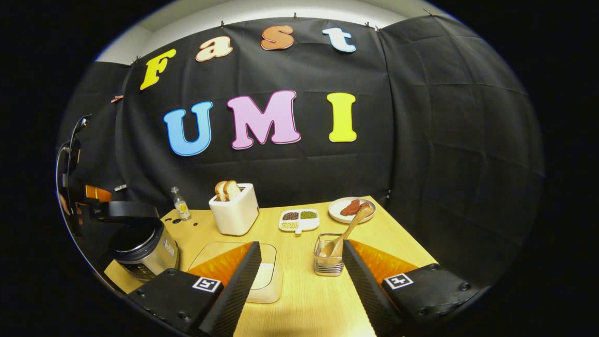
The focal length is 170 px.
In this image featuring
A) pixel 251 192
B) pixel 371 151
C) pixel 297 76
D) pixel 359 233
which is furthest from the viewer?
pixel 371 151

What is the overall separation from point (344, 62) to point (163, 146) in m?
1.230

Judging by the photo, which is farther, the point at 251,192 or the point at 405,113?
the point at 405,113

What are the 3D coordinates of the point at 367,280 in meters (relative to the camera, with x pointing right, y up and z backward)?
(0.040, -0.074, -0.069)

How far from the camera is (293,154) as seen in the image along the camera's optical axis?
85.5 centimetres

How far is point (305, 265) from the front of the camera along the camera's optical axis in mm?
392

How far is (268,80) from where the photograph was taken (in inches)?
29.77

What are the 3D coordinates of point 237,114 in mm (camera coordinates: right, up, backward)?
(-318, 314, -769)

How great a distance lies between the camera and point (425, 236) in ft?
2.276

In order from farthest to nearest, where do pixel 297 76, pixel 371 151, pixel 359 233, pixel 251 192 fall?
pixel 371 151
pixel 297 76
pixel 251 192
pixel 359 233

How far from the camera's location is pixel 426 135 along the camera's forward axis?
701 mm

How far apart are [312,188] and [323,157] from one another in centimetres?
20.1

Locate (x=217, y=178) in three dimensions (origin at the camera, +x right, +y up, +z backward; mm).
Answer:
(-444, -58, -823)

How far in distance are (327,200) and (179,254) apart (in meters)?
0.815

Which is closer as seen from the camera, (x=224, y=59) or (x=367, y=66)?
(x=224, y=59)

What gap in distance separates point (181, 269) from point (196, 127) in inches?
30.21

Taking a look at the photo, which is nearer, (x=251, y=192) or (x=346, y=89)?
(x=251, y=192)

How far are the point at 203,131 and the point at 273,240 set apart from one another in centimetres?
70.1

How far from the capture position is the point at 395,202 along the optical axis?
94.1cm

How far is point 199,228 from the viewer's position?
24.18 inches

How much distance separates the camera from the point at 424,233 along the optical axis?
2.313 feet

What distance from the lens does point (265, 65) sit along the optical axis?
73.3cm

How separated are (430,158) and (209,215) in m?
1.225
